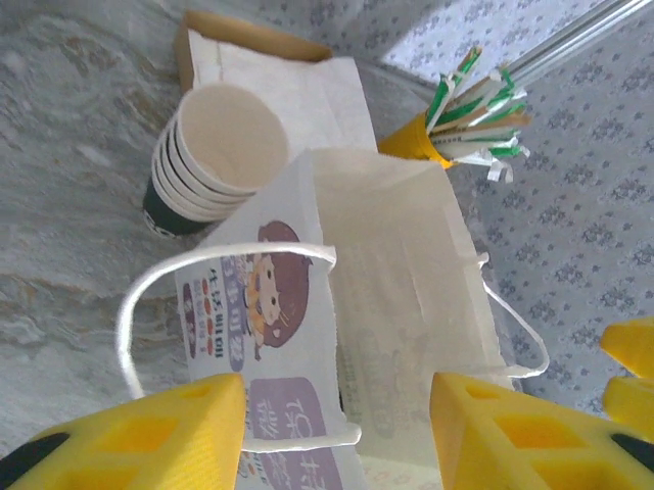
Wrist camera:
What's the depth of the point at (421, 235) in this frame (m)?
roughly 0.293 m
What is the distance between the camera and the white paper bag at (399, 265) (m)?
roughly 0.312 m
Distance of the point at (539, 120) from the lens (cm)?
roughly 79.7 cm
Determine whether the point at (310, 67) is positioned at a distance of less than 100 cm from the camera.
yes
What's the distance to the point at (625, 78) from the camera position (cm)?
roughly 68.0 cm
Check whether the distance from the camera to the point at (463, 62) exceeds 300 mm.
yes
